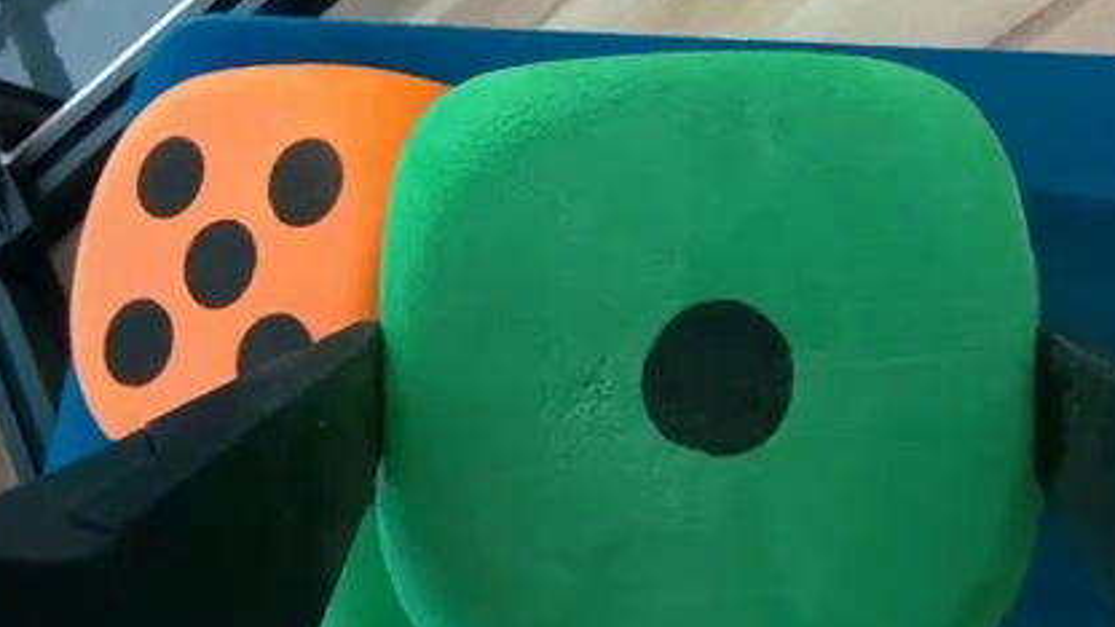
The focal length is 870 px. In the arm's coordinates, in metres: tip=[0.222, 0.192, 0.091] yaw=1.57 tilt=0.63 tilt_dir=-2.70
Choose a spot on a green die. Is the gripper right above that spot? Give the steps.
Green die: pixel (700, 411)
Spot straight below the gripper: (707, 351)
Gap right in the picture ~ 0.002 m
Gap up in the picture ~ -0.007 m
Picture right, in the arm's axes = (cos(yaw), sin(yaw)) = (cos(1.57), sin(1.57)) = (0.001, 1.000)
Picture up, in the arm's axes = (-sin(yaw), cos(yaw)) = (-1.000, 0.001)
Move = gap right * picture right + gap up * picture up = 0.002 * (0.001, 1.000) + (-0.007) * (-1.000, 0.001) = (0.007, 0.002) m
Goal = tip + move = (0.222, 0.192) + (0.007, 0.002) = (0.229, 0.194) m
Distance to move = sqrt(0.007**2 + 0.002**2) = 0.007 m
Lined up (within 0.02 m)? 0.007 < 0.02, so yes
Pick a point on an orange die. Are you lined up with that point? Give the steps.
Orange die: pixel (231, 247)
Spot straight below the gripper: (707, 351)
Gap right in the picture ~ -0.094 m
Gap up in the picture ~ 0.022 m
Picture right, in the arm's axes = (cos(yaw), sin(yaw)) = (cos(1.57), sin(1.57)) = (0.001, 1.000)
Picture up, in the arm's axes = (-sin(yaw), cos(yaw)) = (-1.000, 0.001)
Move = gap right * picture right + gap up * picture up = -0.094 * (0.001, 1.000) + 0.022 * (-1.000, 0.001) = (-0.022, -0.094) m
Goal = tip + move = (0.222, 0.192) + (-0.022, -0.094) = (0.200, 0.098) m
Distance to move = sqrt((-0.022)**2 + (-0.094)**2) = 0.097 m
Lined up (within 0.02 m)? 0.097 >= 0.02, so no
